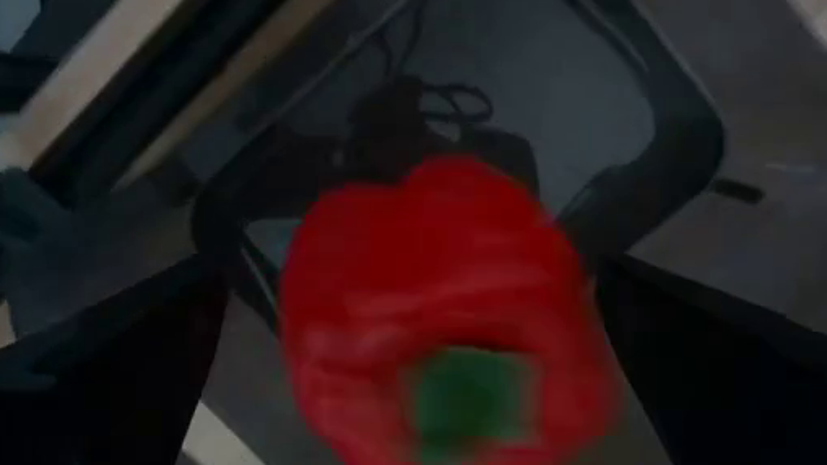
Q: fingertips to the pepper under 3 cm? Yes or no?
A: Yes.
